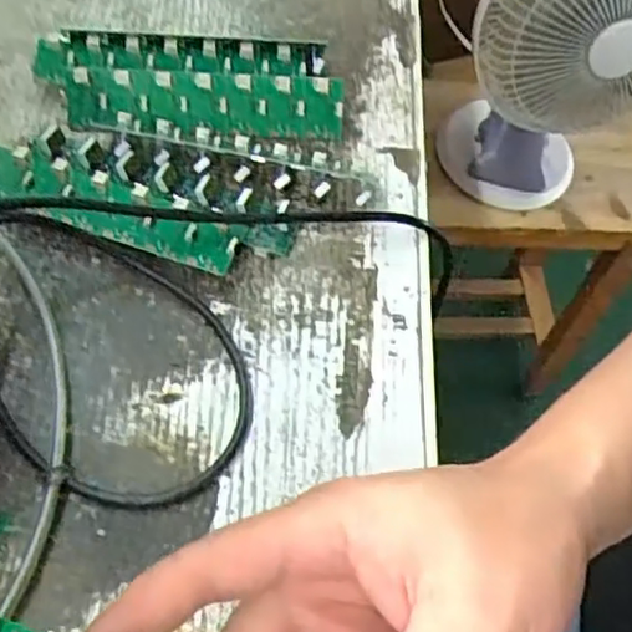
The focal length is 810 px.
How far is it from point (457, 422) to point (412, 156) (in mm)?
703

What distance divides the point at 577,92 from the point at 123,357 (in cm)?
50.2

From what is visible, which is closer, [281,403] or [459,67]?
[281,403]

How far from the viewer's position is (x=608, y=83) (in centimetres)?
68.6

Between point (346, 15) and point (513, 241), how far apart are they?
42.7 cm

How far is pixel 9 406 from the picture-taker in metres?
0.325

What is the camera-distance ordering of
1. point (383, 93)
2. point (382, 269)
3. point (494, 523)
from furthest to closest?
point (383, 93) > point (382, 269) > point (494, 523)

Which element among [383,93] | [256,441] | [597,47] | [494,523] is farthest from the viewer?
[597,47]

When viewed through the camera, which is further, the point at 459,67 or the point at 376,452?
the point at 459,67

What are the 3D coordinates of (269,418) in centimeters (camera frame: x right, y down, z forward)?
(-1.9, 4.3, 33.5)

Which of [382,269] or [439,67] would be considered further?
[439,67]

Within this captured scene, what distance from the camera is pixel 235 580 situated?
223mm

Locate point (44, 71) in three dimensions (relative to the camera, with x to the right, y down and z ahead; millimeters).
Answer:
(-136, -122, 407)

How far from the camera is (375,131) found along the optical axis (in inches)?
16.99

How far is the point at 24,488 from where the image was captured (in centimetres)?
30.8

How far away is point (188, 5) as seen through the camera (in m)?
0.469

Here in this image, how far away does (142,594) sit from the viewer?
0.708 ft

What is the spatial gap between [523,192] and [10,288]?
23.79 inches

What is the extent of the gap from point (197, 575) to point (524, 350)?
91.3 centimetres

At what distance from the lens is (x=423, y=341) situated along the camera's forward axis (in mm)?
365

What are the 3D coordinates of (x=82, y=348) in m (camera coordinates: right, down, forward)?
(-0.099, 0.014, 0.344)

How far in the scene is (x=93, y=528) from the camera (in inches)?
11.92

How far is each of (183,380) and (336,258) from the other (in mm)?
96
